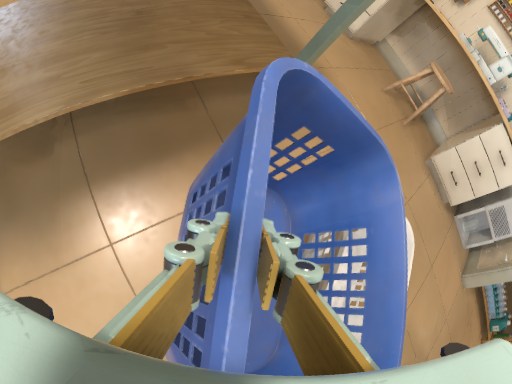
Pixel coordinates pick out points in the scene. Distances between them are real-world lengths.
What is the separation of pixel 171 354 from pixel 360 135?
17.59 inches

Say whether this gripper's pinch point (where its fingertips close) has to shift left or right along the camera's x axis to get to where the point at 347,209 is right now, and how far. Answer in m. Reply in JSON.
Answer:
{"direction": "right", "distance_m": 0.203}

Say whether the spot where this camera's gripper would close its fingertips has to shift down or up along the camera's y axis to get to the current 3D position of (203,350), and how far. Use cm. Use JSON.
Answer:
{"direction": "down", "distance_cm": 10.7}

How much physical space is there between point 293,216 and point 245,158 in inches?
15.87

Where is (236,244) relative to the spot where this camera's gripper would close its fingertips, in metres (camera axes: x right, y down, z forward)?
(-0.002, -0.004, -0.031)

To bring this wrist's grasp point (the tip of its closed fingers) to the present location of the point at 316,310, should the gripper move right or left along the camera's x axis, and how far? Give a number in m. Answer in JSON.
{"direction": "right", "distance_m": 0.035}

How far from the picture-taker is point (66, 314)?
0.49 m

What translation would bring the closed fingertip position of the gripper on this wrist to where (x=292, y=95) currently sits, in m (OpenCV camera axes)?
(0.062, -0.174, 0.131)

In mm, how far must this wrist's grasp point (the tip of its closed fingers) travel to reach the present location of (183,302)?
97

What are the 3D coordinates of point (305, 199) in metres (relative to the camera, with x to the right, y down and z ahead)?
(0.111, 0.017, 0.553)

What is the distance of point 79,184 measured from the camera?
611 millimetres

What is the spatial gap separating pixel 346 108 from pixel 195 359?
1.571 feet

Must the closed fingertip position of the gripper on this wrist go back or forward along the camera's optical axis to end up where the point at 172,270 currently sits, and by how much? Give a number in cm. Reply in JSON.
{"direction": "back", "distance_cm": 9.9}

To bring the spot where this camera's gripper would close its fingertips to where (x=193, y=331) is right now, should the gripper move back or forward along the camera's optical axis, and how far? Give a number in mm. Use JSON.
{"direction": "forward", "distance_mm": 32}

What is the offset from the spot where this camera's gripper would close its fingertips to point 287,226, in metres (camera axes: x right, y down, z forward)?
(0.084, 0.040, 0.376)

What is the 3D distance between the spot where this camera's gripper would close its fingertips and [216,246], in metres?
0.06

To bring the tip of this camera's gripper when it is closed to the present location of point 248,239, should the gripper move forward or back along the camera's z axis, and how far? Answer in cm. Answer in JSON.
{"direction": "back", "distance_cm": 2.7}

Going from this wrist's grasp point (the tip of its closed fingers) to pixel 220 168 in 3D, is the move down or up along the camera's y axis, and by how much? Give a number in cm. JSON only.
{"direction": "up", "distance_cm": 6.9}

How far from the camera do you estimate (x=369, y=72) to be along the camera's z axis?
1.65 m

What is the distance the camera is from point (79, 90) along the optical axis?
18.75 inches
